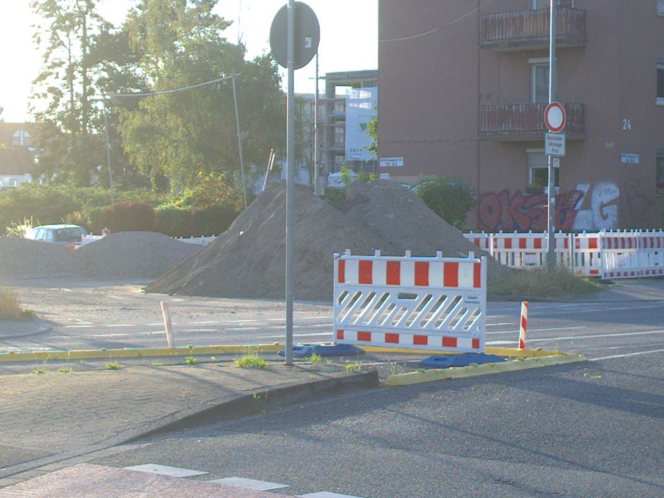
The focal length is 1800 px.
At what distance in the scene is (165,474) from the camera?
10.6m

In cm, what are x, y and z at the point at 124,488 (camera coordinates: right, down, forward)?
(-114, 131, 995)

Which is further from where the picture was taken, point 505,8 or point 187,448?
point 505,8

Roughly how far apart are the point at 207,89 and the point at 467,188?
1113 inches

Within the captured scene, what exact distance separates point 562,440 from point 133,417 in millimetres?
3021

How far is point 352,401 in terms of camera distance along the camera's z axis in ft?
47.5

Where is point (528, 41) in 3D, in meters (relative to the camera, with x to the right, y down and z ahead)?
(5.98, -6.28, 54.64)

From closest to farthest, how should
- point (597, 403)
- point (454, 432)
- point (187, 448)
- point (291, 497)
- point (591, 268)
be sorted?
point (291, 497) → point (187, 448) → point (454, 432) → point (597, 403) → point (591, 268)

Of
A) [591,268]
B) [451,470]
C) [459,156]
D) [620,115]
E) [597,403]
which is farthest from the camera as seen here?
[459,156]

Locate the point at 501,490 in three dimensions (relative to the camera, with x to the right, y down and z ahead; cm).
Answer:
(96, 136, 1022)

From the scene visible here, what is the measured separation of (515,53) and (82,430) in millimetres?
45081

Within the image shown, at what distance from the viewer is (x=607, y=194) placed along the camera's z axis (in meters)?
54.2

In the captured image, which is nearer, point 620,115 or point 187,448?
point 187,448

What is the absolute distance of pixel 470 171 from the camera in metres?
57.5

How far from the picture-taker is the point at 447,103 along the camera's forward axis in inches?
2283

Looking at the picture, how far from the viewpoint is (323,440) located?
12043 mm

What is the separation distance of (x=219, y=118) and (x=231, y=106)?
1116mm

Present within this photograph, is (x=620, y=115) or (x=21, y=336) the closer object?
(x=21, y=336)

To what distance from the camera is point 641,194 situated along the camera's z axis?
53652 mm

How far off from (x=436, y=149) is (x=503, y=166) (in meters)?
2.73

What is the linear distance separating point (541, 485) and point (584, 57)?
4539 centimetres

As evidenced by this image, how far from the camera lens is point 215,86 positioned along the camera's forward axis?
79.3m

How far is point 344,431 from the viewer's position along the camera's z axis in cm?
1265
